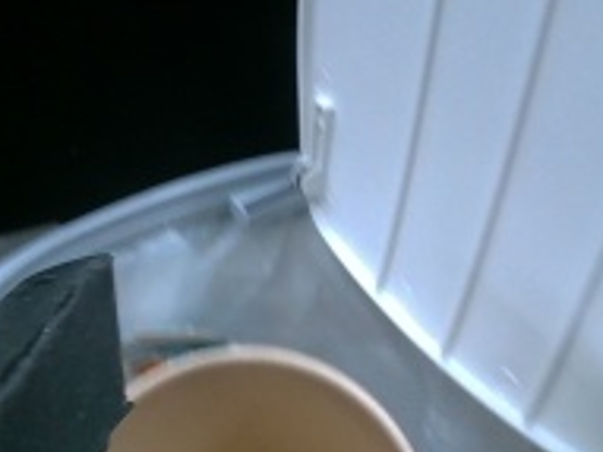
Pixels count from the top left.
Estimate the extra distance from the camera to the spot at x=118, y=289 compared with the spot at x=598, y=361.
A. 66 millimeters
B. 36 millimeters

A

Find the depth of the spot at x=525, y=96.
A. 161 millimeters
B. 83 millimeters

A

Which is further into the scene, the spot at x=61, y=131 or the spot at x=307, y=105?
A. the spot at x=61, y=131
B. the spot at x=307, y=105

A

